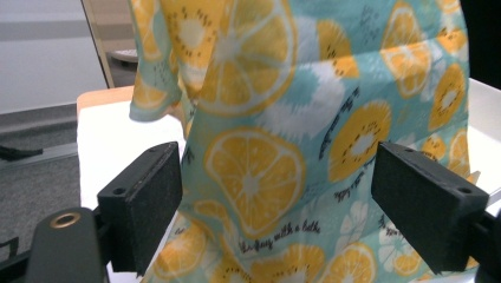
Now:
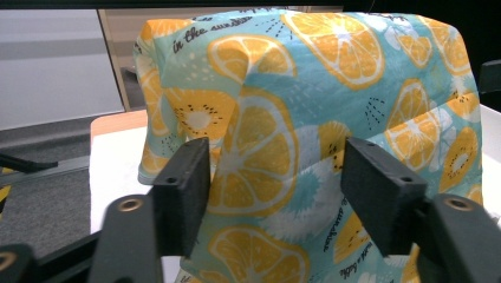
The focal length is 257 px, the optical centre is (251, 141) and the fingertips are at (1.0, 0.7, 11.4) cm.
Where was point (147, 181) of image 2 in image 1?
[139, 117]
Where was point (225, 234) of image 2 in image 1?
[221, 141]
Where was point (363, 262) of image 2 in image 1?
[356, 189]
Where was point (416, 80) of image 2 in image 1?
[408, 5]
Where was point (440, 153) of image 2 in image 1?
[430, 84]
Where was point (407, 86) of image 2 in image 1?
[399, 7]
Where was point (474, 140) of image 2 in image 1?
[461, 80]
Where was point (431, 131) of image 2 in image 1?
[423, 59]
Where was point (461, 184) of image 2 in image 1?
[449, 126]
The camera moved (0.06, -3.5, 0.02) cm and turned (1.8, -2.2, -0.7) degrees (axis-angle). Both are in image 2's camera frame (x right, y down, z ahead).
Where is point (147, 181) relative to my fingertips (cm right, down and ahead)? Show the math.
In image 1: (139, 117)
Lens distortion: small
Corrected for the turn = (139, 117) rotated by (-1.8, 2.2, 0.7) degrees = (151, 124)
Disparity in y = 124 - 181 = -57 px
Pixels from centre = 124 - 141 = -17 px
Depth = (focal length × move down - pixels from centre × move ahead) / disparity = (257 × (-3.5) - (-17) × 0.02) / (-57) = (-899.5 - (-0.34)) / (-57) = -899.16 / (-57) = 15.8 cm
Right of the camera = (x - centre x) × depth / focal length = (147 - 251) × 15.8 / 257 = -6.4 cm
Down from the camera = (y - centre y) × depth / focal length = (181 - 141) × 15.8 / 257 = 2.5 cm
Offset = (right, down, depth) - fingertips = (-6.4, 2.5, 15.8) - (1.0, 0.7, 11.4) = (-7.4, 1.8, 4.4) cm
Would the fingertips close on that exact spot? no
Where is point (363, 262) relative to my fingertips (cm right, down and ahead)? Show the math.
In image 1: (356, 189)
Lens distortion: small
Corrected for the turn = (356, 189) rotated by (-1.8, 2.2, 0.7) degrees = (368, 200)
Disparity in y = 200 - 262 = -62 px
Pixels from centre = 200 - 141 = 59 px
Depth = (focal length × move down - pixels from centre × move ahead) / disparity = (257 × (-3.5) - 59 × 0.02) / (-62) = (-899.5 - 1.18) / (-62) = -900.68 / (-62) = 14.5 cm
Right of the camera = (x - centre x) × depth / focal length = (363 - 251) × 14.5 / 257 = 6.3 cm
Down from the camera = (y - centre y) × depth / focal length = (262 - 141) × 14.5 / 257 = 6.8 cm
Offset = (right, down, depth) - fingertips = (6.3, 6.8, 14.5) - (1.0, 0.7, 11.4) = (5.3, 6.1, 3.1) cm
Would the fingertips close on that exact spot? no
